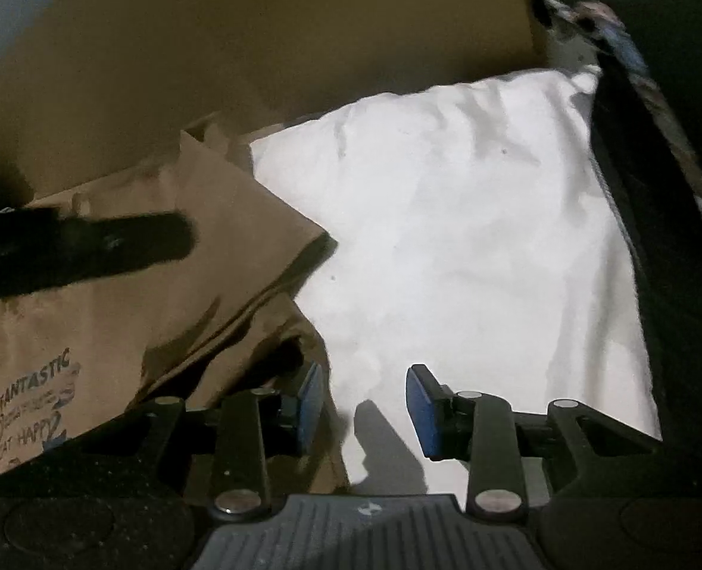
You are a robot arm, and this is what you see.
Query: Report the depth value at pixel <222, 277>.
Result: approximately 25.0 cm
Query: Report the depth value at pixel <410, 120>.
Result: approximately 26.2 cm
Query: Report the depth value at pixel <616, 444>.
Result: approximately 7.2 cm
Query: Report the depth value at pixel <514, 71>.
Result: approximately 27.2 cm
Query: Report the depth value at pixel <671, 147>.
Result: approximately 8.8 cm
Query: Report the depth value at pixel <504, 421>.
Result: approximately 8.3 cm
